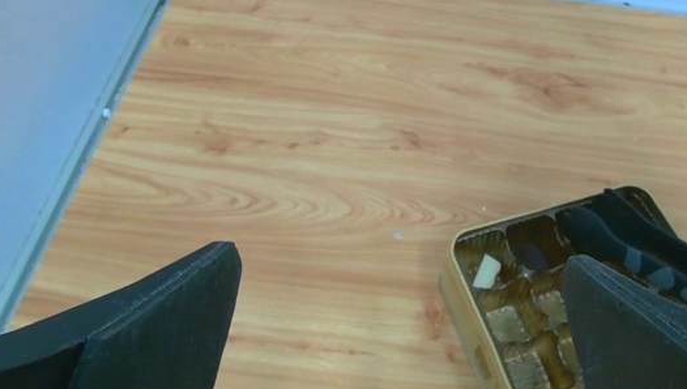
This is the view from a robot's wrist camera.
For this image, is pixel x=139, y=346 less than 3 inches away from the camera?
no
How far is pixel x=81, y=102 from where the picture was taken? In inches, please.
The z-distance from the camera to pixel x=81, y=102 is 23.0 inches.
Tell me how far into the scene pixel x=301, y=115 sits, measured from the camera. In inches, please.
From the lens, pixel x=301, y=115 is about 22.1 inches away.
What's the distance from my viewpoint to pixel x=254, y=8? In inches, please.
In camera coordinates, pixel x=254, y=8 has a depth of 25.4 inches.
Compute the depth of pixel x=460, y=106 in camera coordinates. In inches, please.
Pixel x=460, y=106 has a depth from the camera of 22.2 inches.
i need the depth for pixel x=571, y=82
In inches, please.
The distance from the camera to pixel x=571, y=82 is 22.8 inches.
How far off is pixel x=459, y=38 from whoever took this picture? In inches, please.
From the viewpoint of this photo, pixel x=459, y=38 is 24.3 inches away.
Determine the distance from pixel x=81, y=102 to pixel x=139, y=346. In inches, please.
The segment joining pixel x=81, y=102 and pixel x=139, y=346 has a length of 21.5 inches.
